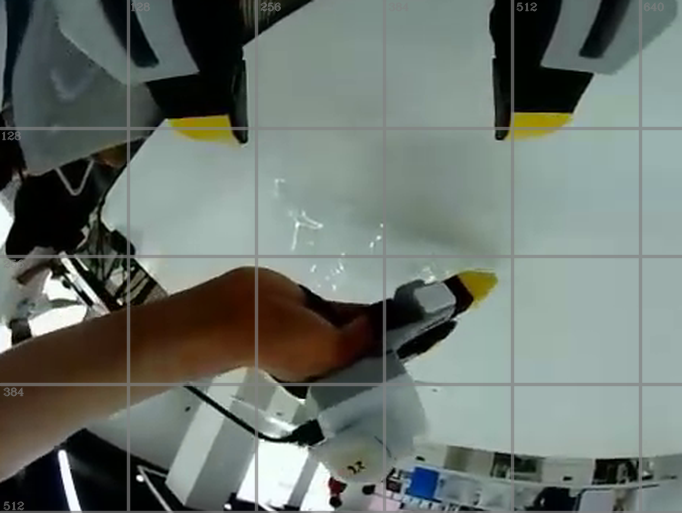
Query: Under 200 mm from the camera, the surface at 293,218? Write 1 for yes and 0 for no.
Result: 0
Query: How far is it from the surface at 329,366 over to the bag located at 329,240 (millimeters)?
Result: 171 mm or so.
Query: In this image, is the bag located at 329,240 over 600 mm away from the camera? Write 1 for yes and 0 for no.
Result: 0
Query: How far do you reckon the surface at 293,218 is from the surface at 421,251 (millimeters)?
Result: The distance is about 141 mm.
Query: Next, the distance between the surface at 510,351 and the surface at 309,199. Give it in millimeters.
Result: Best guess: 313 mm.
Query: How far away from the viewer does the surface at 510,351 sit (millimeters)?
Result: The surface at 510,351 sits about 348 mm away.
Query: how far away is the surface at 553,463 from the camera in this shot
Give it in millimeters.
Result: 1391 mm.
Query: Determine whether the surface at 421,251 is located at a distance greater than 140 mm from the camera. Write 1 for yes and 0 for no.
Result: 1
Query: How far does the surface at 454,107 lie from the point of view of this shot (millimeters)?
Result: It's roughly 177 mm from the lens.
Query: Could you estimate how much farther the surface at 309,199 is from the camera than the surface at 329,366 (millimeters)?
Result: Depth difference is 114 mm.
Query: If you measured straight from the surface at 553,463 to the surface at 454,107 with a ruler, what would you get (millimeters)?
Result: Just about 2392 mm.
